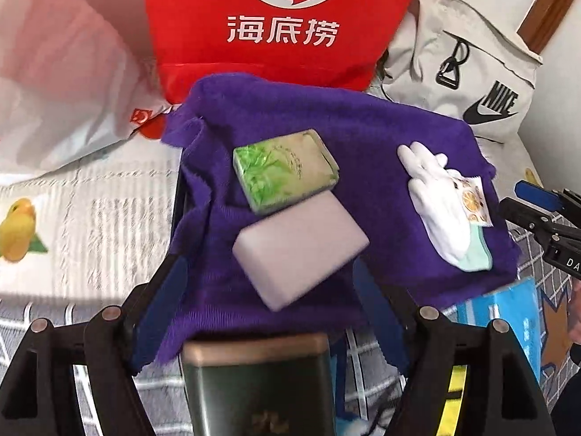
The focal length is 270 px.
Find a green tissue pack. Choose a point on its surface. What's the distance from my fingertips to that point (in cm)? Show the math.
Where the fingertips would meet: at (269, 257), depth: about 13.1 cm
Green tissue pack: at (286, 169), depth: about 21.0 cm
Forward = object depth - fingertip depth = 21.0 - 13.1 = 7.9 cm
Right of the fingertips: about 1.3 cm
Down from the fingertips: about -4.8 cm
Total distance = sqrt(forward^2 + right^2 + down^2) = sqrt(7.9^2 + 1.3^2 + (-4.8)^2) = 9.3 cm
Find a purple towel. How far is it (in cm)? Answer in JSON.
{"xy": [368, 136], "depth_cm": 27.4}
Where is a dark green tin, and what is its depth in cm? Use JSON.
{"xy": [259, 398], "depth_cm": 10.8}
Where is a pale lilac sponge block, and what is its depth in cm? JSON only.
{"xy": [300, 247], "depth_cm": 16.3}
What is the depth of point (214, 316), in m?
0.139
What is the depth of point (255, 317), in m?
0.144
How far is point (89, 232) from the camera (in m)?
0.191
